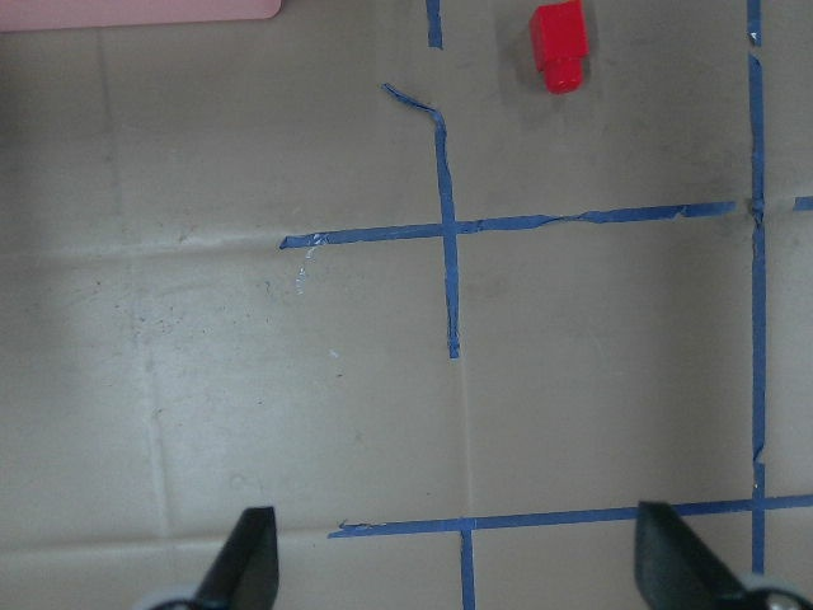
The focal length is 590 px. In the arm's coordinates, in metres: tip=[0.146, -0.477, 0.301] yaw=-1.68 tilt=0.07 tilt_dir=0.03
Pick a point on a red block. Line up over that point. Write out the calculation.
Red block: pixel (557, 24)
Going straight down, the gripper lands at: (429, 360)
Offset right in the image ≈ 0.092 m
Offset up in the image ≈ 0.238 m
Image right, in the arm's axes = (cos(yaw), sin(yaw)) = (cos(-1.68), sin(-1.68)) = (-0.109, -0.994)
Image up, in the arm's axes = (-sin(yaw), cos(yaw)) = (0.994, -0.109)
Move = offset right · image right + offset up · image up = 0.092 · (-0.109, -0.994) + 0.238 · (0.994, -0.109) = (0.227, -0.117) m
Goal = tip + move = (0.146, -0.477) + (0.227, -0.117) = (0.373, -0.594) m
Distance to move = √(0.227² + (-0.117)²) = 0.255 m
Lined up before moving (within 0.02 m)? 0.255 ≥ 0.02, so no
